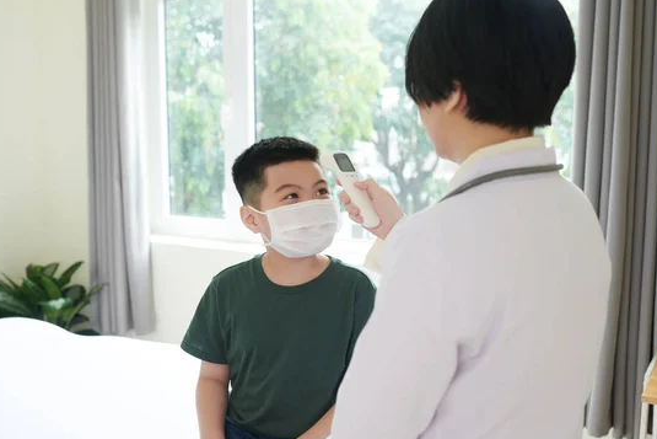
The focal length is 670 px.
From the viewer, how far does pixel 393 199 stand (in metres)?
1.09

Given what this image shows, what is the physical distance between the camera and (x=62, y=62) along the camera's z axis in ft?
11.3

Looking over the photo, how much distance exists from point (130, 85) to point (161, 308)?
1.08 meters

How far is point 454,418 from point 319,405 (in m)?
0.64

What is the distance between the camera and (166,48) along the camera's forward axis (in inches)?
133

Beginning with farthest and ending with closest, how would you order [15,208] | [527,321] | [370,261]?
[15,208] → [370,261] → [527,321]

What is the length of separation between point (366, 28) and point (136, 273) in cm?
157

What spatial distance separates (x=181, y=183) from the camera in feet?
11.2

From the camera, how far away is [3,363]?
2.08 metres

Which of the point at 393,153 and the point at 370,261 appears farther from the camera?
the point at 393,153

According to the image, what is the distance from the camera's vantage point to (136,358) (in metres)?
2.19

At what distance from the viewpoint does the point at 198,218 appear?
336 centimetres

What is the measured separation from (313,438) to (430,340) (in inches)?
26.9

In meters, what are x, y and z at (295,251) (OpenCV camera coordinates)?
(-0.07, 0.07, 1.39)

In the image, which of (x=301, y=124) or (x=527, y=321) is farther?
(x=301, y=124)

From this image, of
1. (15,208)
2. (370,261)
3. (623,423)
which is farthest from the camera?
(15,208)

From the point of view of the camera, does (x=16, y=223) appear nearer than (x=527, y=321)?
No

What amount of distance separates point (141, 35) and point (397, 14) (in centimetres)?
125

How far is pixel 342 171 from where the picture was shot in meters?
1.16

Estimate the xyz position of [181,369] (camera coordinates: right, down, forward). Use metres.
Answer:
(-0.47, 0.47, 2.11)

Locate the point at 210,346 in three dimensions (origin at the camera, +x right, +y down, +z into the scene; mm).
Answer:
(-247, 265, 1399)

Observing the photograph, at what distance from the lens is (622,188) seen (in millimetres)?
1975

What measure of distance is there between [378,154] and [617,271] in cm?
114
